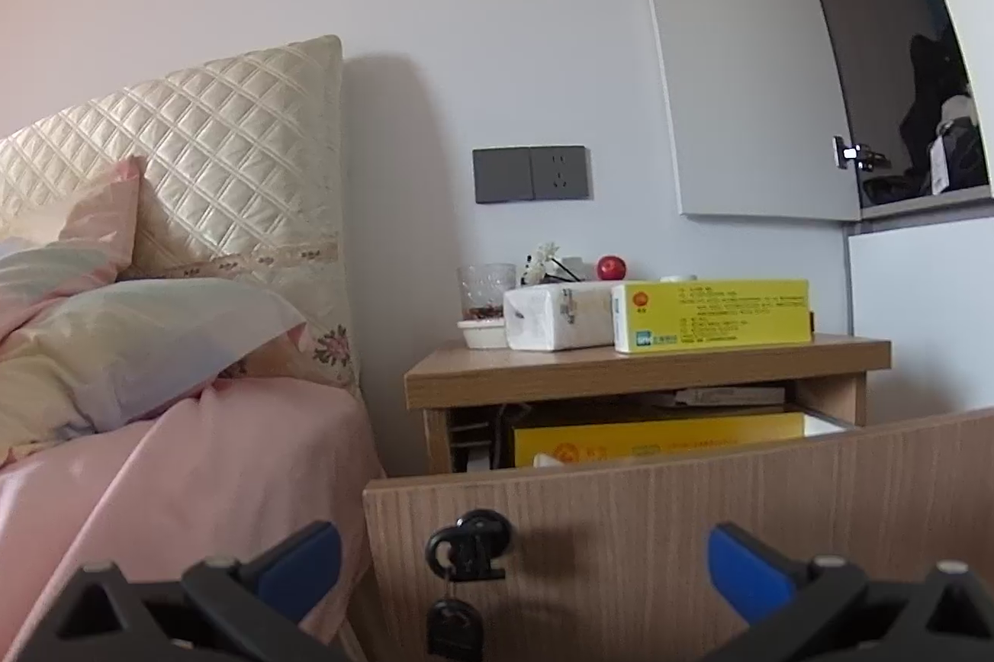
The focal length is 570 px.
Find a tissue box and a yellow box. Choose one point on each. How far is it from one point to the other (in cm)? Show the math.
Tissue box: pixel (545, 316), depth ≈ 48.7 cm
Yellow box: pixel (659, 316), depth ≈ 41.8 cm
Offset in the image plane ≈ 8.5 cm
Depth offset = 48.7 − 41.8 = 6.9 cm
Total distance = √(offset in the image plane² + depth offset²) = √(8.5² + 6.9²) = 10.9 cm
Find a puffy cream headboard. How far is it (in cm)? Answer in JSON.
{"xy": [236, 140], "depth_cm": 63.3}
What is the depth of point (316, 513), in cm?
41.1
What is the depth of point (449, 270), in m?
0.826
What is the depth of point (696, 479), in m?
0.240
